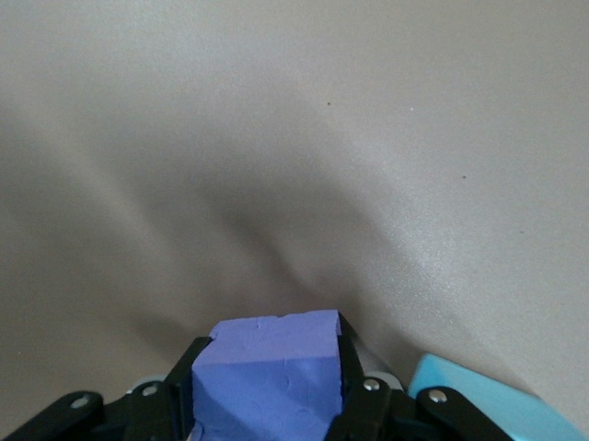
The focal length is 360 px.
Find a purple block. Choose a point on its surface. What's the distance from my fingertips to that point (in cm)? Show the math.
Where the fingertips would meet: pixel (273, 351), depth ≈ 16.4 cm
Purple block: pixel (267, 377), depth ≈ 12.2 cm
Forward = object depth - fingertip depth = 12.2 - 16.4 = -4.2 cm
Right of the fingertips ≈ 0.1 cm
Down from the fingertips ≈ -0.6 cm
Total distance = √(forward² + right² + down²) = √((-4.2)² + 0.1² + (-0.6)²) = 4.2 cm
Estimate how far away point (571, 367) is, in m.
0.16
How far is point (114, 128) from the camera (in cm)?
18.1
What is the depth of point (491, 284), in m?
0.17
